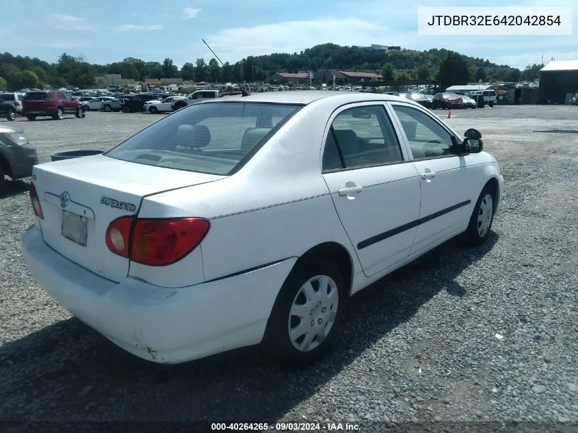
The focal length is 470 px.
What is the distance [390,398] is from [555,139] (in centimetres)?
1566

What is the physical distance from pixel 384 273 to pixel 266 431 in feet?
5.23

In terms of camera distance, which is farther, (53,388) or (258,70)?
(258,70)

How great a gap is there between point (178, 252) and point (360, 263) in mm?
1441

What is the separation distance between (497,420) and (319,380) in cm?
100

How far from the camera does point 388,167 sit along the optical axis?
3.51m

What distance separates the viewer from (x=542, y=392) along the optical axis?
9.13ft

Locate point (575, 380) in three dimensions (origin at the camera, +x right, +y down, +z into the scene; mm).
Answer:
(1750, 1003, 2883)

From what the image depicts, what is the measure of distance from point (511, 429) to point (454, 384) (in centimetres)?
42

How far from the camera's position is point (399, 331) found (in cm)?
345

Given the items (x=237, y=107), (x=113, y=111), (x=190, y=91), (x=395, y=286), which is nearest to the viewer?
(x=237, y=107)

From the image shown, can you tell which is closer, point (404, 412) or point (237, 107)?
point (404, 412)

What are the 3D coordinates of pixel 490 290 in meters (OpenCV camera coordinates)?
(1.76, 0.65, 4.13)

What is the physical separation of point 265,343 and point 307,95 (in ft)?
6.06

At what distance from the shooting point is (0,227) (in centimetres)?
579

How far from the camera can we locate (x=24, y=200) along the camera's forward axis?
279 inches

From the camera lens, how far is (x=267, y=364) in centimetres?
304

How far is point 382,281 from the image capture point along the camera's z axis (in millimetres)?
4328

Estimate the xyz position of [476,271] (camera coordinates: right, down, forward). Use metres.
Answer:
(1.80, 0.53, 4.53)

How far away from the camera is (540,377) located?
2.91 metres

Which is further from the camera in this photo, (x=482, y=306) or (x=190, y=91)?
(x=190, y=91)

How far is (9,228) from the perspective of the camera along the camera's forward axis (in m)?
5.75

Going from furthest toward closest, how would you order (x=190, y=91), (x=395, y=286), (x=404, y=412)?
(x=190, y=91) > (x=395, y=286) > (x=404, y=412)
